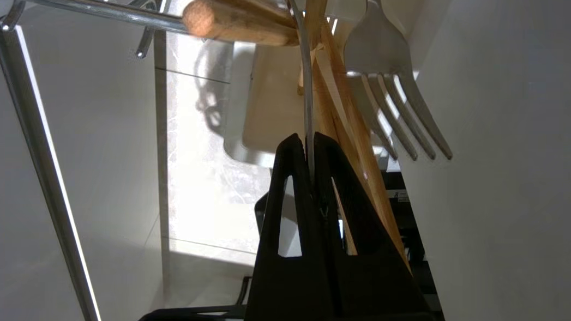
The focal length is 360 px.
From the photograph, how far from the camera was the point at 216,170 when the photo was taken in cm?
111.6

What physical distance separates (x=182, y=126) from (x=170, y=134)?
47 millimetres

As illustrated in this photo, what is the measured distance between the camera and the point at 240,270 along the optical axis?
1395mm

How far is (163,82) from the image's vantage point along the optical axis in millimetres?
941

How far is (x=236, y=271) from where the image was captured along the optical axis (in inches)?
55.32

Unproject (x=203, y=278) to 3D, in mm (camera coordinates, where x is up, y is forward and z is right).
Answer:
(-482, 1438, -336)

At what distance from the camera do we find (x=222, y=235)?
1.296 meters

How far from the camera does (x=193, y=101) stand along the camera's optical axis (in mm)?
979

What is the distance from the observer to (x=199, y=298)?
1486 mm

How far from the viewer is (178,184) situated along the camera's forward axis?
115.5 cm

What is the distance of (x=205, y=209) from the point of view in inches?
47.98

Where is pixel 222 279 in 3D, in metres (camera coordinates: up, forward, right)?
(-0.484, 1.439, -0.260)

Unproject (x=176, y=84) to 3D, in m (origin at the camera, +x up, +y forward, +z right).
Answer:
(0.205, 0.947, -0.294)
